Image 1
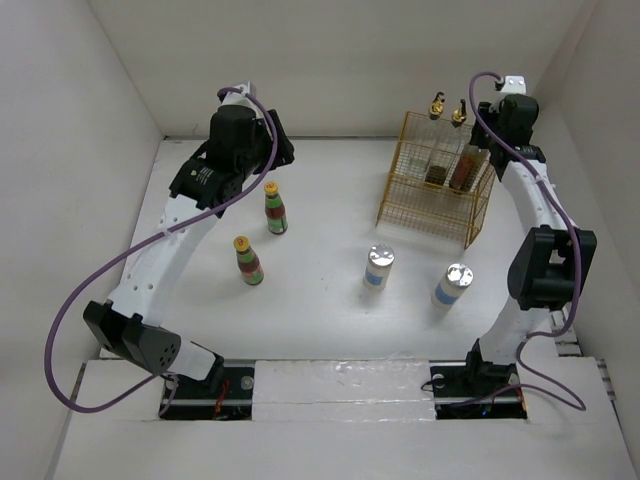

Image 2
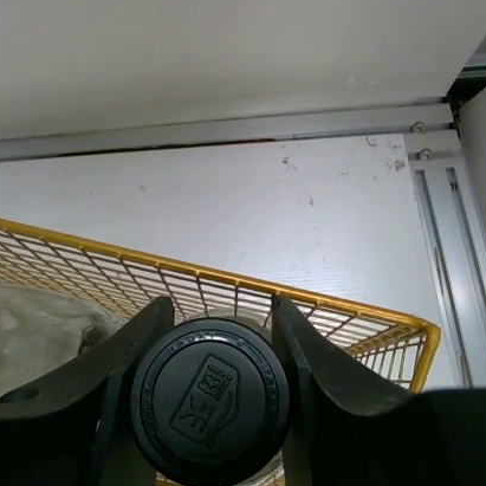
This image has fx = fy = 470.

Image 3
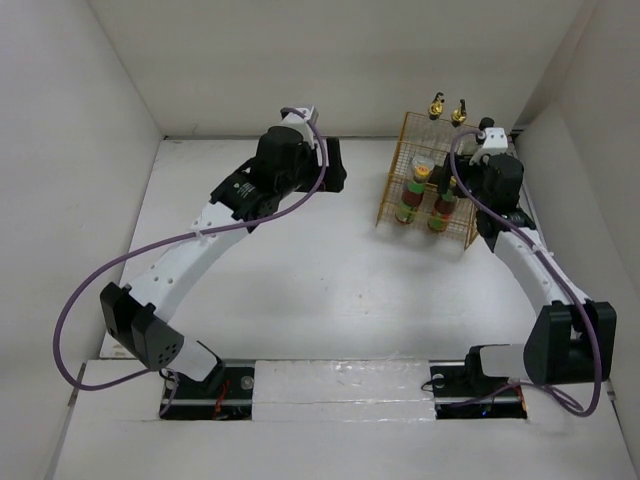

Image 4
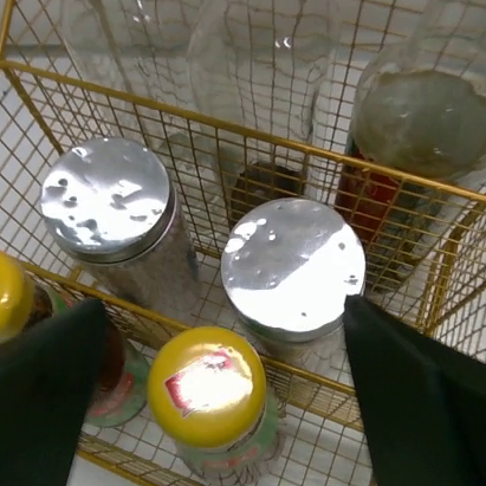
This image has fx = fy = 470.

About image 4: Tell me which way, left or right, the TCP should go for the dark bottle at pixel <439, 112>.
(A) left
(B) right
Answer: (B) right
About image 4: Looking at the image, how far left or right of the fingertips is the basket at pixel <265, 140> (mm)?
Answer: 16 mm to the right
